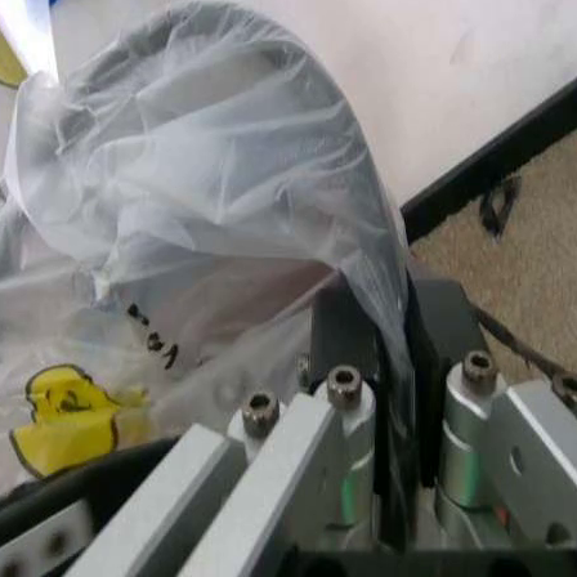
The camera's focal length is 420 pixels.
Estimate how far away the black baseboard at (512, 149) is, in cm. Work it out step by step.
True span: about 4.7 cm
Edges: (501, 134), (523, 164)
Apparent span = sqrt((523 - 501)^2 + (164 - 134)^2) = 37 px
Distance = focal length * true span / apparent span = 420 * 4.7 / 37 = 53.4 cm
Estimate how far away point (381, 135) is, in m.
0.475
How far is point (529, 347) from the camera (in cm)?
42.6
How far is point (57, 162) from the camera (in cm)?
15.5
